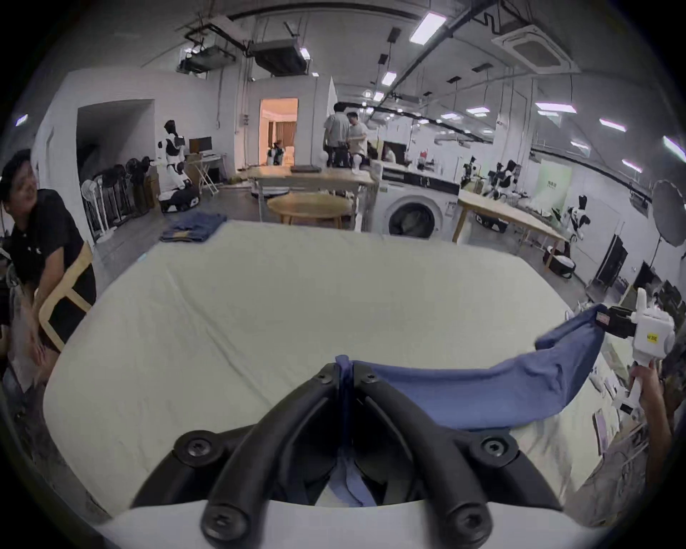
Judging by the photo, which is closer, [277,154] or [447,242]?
[447,242]

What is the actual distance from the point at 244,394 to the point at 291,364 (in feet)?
0.351

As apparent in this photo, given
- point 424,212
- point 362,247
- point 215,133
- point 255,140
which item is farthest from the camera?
point 255,140

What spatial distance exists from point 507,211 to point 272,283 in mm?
1975

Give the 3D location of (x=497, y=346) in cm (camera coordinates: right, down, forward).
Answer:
(41.4, 19.0, 42.1)

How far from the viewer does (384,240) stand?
2.901ft

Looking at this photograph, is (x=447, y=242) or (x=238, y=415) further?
(x=447, y=242)

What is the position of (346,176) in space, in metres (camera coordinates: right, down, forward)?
(0.025, -0.686, 1.304)

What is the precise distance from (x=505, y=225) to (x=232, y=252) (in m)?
4.654

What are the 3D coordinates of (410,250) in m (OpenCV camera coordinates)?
(0.285, -0.107, 0.831)

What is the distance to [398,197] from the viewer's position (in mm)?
1242

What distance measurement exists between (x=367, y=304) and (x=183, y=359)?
450mm

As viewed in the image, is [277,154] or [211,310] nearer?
[211,310]

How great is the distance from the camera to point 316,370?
351 millimetres

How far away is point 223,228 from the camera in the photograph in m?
0.798

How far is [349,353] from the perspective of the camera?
39.2 cm

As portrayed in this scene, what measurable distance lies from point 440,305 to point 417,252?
323 millimetres

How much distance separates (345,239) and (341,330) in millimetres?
481

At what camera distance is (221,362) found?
0.323 metres

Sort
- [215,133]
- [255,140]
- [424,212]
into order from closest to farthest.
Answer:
[424,212]
[215,133]
[255,140]

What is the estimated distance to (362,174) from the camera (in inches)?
55.75

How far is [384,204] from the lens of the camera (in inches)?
50.08

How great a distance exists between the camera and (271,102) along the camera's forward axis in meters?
4.353
